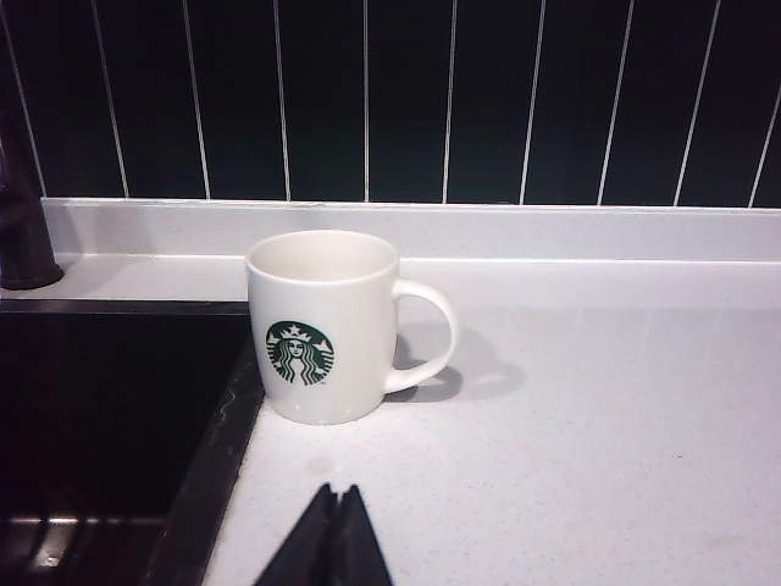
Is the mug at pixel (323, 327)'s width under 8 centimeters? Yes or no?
No.
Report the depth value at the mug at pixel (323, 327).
28.8 centimeters.
